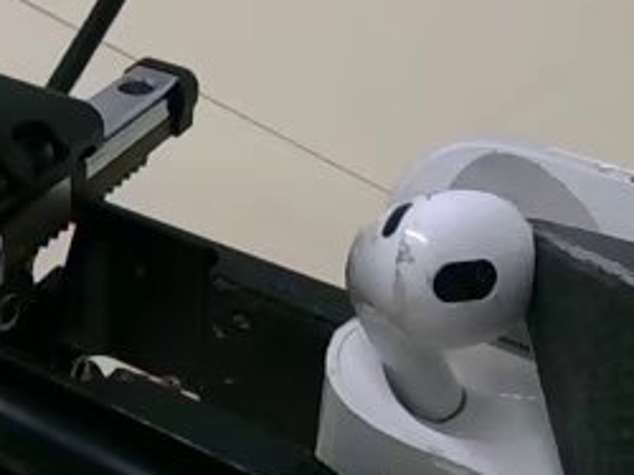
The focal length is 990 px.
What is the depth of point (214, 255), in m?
0.14
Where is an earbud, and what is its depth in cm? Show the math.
Pixel: (439, 275)
Edges: (371, 337), (534, 256)
Size in the image = √((534 - 371)² + (337 - 256)²) = 182 px
Real size ≈ 1.8 cm
Distance from the camera = focal length · real size / size in the image = 990 · 1.8 / 182 = 9.8 cm
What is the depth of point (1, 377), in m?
0.12
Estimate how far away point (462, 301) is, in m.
0.09
